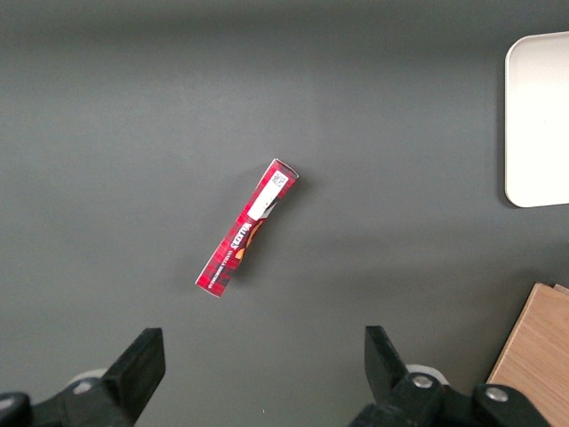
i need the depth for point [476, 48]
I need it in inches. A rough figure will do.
21
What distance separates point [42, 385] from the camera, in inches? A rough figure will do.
24
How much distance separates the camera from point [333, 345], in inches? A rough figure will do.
24
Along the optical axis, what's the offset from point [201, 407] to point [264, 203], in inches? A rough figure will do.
-5
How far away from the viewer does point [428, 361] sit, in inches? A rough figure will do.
25
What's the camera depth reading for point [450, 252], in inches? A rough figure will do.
23
